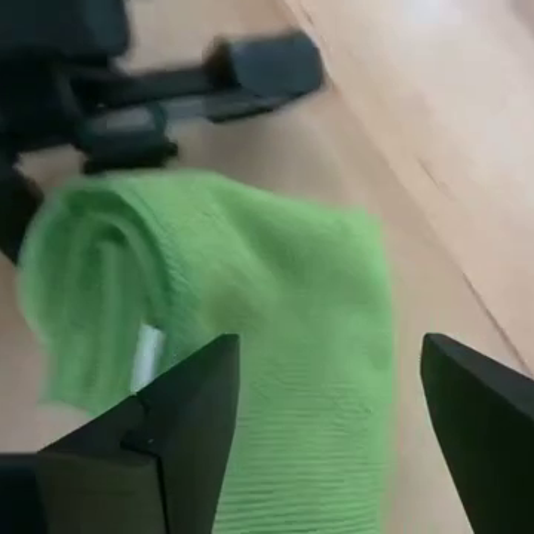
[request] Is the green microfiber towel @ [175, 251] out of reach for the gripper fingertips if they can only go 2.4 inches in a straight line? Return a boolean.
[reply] False
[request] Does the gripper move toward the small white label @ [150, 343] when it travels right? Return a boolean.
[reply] False
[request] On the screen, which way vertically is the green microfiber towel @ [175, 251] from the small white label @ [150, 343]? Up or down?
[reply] up
